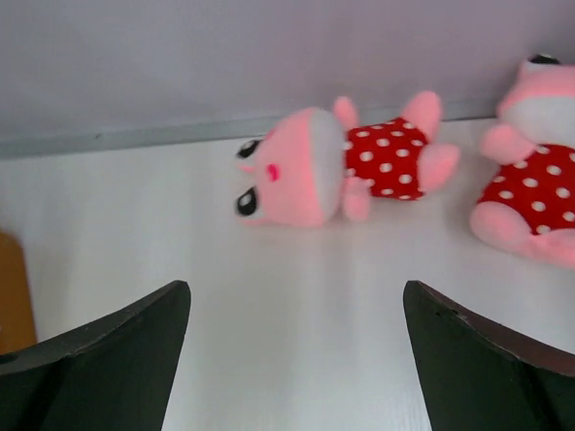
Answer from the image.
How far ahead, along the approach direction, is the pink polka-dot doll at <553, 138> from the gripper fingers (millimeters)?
Around 175 mm to go.
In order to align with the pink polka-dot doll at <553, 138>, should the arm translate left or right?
Right, that's it.
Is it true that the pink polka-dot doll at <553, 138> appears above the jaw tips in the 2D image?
Yes.
